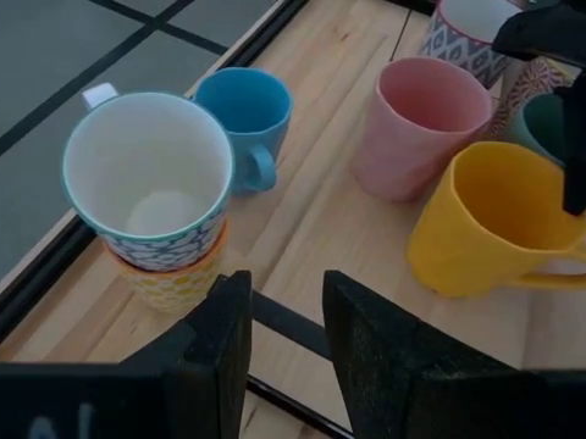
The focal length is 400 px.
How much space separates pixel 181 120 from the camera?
0.212m

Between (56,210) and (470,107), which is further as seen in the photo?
(56,210)

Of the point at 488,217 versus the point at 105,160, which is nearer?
the point at 105,160

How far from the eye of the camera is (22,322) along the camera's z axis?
0.306 m

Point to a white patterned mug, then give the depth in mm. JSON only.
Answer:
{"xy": [148, 183], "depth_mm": 243}

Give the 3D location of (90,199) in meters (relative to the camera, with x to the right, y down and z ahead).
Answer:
(-0.105, -0.010, 0.196)

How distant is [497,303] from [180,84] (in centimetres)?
165.2

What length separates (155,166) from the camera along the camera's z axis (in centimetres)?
23.6

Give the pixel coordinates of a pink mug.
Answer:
(426, 122)

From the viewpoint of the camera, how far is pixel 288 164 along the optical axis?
0.434 m

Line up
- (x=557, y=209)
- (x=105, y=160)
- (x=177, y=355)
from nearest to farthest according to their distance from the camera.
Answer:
(x=177, y=355) < (x=105, y=160) < (x=557, y=209)

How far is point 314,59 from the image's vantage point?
0.537 meters

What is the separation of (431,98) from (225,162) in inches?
8.93

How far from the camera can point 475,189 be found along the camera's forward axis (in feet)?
1.025

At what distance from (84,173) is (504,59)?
0.354 metres

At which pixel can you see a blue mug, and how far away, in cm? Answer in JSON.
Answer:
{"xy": [245, 116], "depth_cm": 38.5}

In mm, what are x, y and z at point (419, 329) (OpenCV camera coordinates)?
(23, 20, 73)

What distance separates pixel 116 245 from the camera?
19.4 centimetres

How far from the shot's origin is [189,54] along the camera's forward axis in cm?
181.6

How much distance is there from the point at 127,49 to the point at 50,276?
1.779 metres
